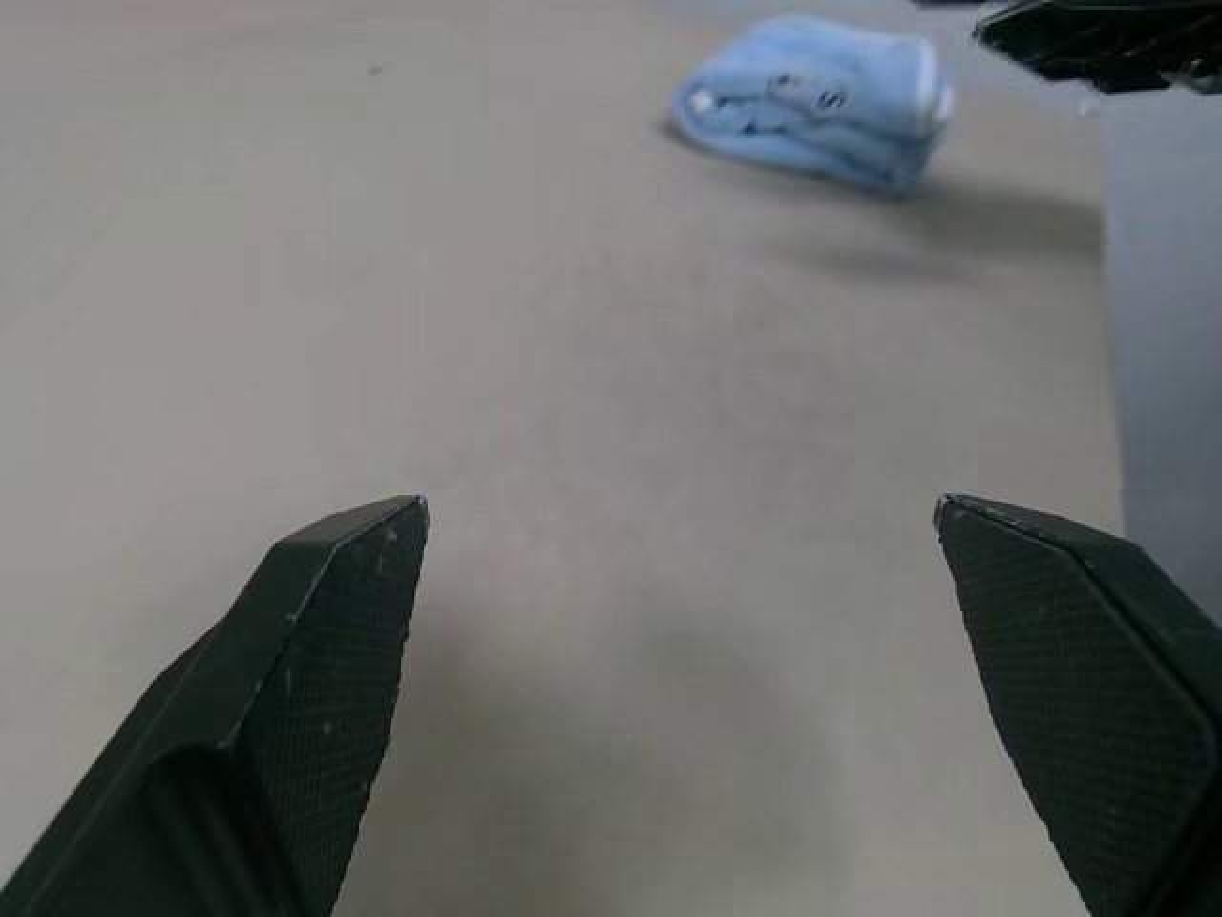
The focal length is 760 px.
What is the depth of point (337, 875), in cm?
7.1
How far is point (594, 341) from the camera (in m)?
0.269
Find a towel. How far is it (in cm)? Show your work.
Position in the image: (808, 94)
Endpoints: (701, 66), (948, 127)
Span in the image = √((948 - 701)² + (127 - 66)²) = 254 px
Actual span ≈ 13.0 cm
Depth = focal length · actual span / span in the image = 760 · 13.0 / 254 = 38.9 cm
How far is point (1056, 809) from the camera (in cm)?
7.6
